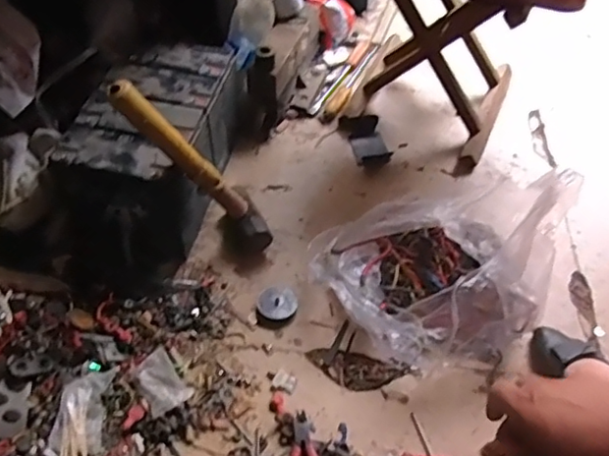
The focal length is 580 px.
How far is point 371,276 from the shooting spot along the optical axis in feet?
2.62

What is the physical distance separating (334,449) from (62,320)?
0.39m

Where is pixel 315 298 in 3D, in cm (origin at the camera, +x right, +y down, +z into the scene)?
(1.6, 10.2, 84.2)

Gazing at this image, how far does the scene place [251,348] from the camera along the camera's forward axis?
2.592ft

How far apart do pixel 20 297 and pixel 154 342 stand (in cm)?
18.6

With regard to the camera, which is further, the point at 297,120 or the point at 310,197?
the point at 297,120

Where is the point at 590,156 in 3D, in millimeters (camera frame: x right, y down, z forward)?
(523, -130, 1058)

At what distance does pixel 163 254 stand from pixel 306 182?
11.22 inches

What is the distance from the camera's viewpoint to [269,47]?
97.9cm

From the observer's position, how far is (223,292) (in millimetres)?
839

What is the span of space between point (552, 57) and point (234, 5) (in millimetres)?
721

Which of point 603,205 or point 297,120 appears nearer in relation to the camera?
point 603,205

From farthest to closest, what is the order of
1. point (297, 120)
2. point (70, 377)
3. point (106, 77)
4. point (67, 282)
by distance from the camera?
point (297, 120) > point (106, 77) > point (67, 282) > point (70, 377)

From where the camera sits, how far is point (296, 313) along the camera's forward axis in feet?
2.71

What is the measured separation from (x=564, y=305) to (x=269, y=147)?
1.802 ft

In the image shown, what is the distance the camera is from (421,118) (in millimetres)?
1117

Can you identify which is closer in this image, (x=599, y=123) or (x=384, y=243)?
(x=384, y=243)

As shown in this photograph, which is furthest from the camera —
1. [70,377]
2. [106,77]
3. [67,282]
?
[106,77]

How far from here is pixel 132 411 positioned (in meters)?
0.72

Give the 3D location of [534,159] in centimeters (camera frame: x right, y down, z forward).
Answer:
(41.3, -12.2, 103.8)

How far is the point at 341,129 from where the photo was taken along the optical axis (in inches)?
41.96

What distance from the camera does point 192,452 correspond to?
2.292 ft

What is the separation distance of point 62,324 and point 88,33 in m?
0.46
